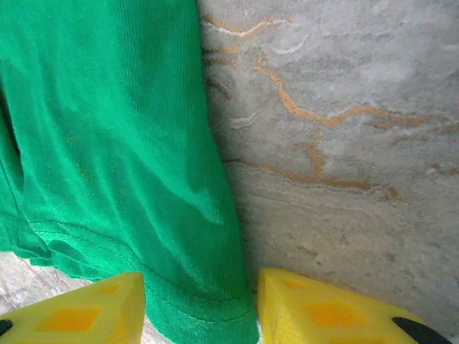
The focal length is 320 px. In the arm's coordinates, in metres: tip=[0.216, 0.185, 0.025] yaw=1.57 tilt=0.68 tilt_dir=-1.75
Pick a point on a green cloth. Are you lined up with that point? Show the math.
Green cloth: pixel (74, 138)
Spot straight below the gripper: (201, 285)
Error right in the picture ≈ -0.063 m
Error up in the picture ≈ 0.035 m
Picture right, in the arm's axes = (cos(yaw), sin(yaw)) = (cos(1.57), sin(1.57)) = (0.001, 1.000)
Picture up, in the arm's axes = (-sin(yaw), cos(yaw)) = (-1.000, 0.001)
Move = error right · picture right + error up · picture up = -0.063 · (0.001, 1.000) + 0.035 · (-1.000, 0.001) = (-0.035, -0.063) m
Target = tip + move = (0.216, 0.185) + (-0.035, -0.063) = (0.181, 0.122) m
Length of the move = √((-0.035)² + (-0.063)²) = 0.072 m
Lined up (within 0.02 m)? 0.072 ≥ 0.02, so no
